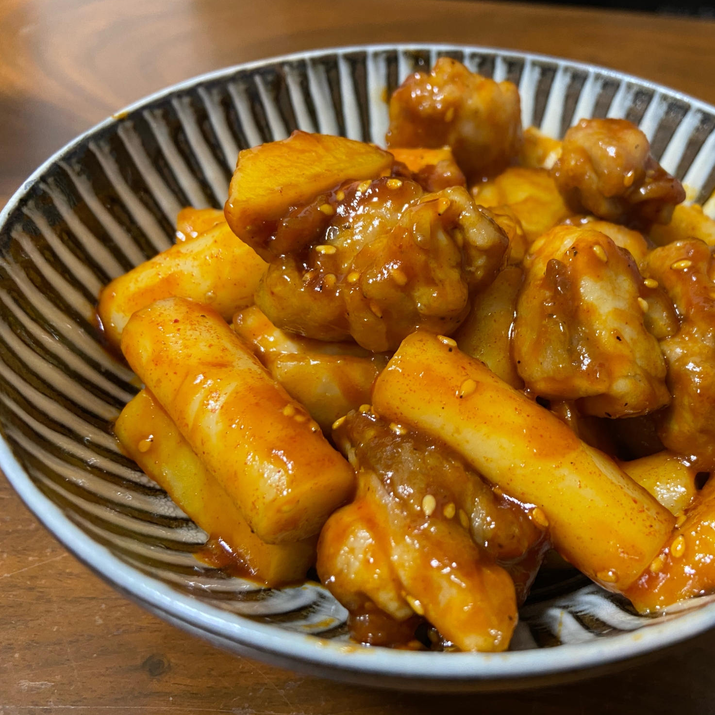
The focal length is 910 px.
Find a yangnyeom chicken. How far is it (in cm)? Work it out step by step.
Position in the image: (424, 539)
Edges: (335, 430), (509, 636)
Span in the image = √((509 − 335)² + (636 − 430)²) = 270 px
Actual span ≈ 4.8 cm
Distance from the camera = focal length × actual span ÷ span in the image = 910 × 4.8 ÷ 270 = 16.2 cm
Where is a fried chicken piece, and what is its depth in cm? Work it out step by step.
Position in the image: (384, 265)
Edges: (256, 302), (501, 230)
Span in the image = √((501 − 256)² + (302 − 230)²) = 255 px
Actual span ≈ 5.2 cm
Distance from the camera = focal length × actual span ÷ span in the image = 910 × 5.2 ÷ 255 = 18.6 cm
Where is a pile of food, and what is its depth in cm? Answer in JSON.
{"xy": [463, 368], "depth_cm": 18.0}
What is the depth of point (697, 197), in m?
0.27
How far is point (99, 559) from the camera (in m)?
0.15
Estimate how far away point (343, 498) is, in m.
0.17
